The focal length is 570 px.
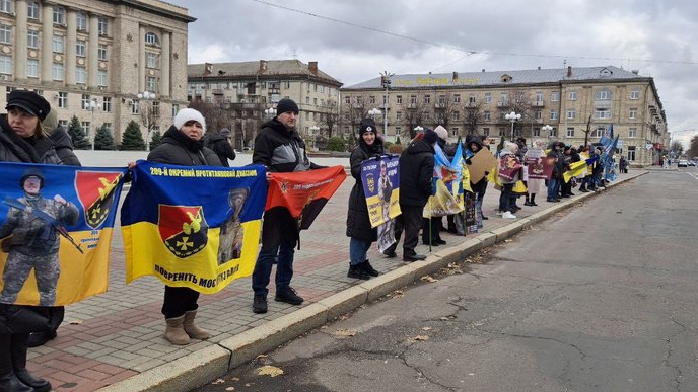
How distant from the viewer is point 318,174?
6171 millimetres

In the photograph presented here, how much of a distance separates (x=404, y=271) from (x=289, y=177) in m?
2.60

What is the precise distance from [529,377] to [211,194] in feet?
9.84

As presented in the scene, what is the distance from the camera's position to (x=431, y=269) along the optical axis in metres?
8.26

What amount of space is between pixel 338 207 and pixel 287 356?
10.5 m

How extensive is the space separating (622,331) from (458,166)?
5.17 metres

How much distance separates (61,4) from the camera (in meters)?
76.2

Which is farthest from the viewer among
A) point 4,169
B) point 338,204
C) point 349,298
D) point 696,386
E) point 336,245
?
point 338,204

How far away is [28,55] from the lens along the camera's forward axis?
74839mm

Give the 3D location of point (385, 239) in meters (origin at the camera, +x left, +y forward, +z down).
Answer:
(-0.51, 8.04, 0.62)

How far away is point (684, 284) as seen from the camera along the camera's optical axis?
756cm

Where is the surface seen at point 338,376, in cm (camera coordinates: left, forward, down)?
(8, 450, 143)

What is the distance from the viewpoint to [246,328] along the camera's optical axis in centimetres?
517

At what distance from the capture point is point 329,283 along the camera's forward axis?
698 centimetres

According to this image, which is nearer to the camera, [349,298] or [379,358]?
[379,358]

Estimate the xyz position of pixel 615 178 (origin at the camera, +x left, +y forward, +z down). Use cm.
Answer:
(-1770, 3706, -115)

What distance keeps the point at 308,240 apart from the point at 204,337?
5162 millimetres

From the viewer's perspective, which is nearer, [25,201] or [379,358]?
[25,201]

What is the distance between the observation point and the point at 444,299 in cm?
687

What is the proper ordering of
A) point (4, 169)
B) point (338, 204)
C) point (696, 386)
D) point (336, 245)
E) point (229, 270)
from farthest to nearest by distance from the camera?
1. point (338, 204)
2. point (336, 245)
3. point (229, 270)
4. point (696, 386)
5. point (4, 169)

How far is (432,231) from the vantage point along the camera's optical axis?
33.5 ft

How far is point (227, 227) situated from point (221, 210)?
0.19 metres

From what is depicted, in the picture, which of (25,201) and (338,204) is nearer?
(25,201)
